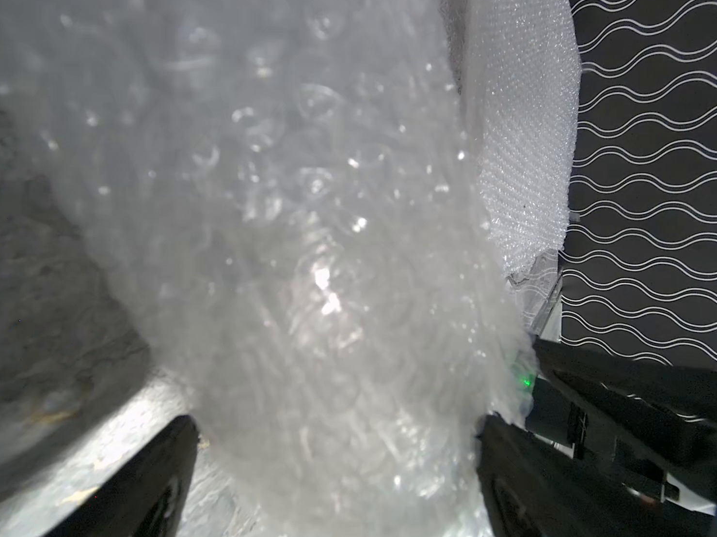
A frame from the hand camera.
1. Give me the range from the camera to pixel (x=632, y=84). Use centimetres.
I'd estimate 51 cm.
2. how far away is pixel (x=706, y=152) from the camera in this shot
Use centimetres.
The depth is 48 cm.
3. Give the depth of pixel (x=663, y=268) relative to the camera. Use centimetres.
I'd say 55 cm.
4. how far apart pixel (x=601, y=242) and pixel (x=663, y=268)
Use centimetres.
Around 9 cm, point to point.
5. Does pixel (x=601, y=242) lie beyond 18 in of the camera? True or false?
True
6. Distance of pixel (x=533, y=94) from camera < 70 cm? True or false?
True
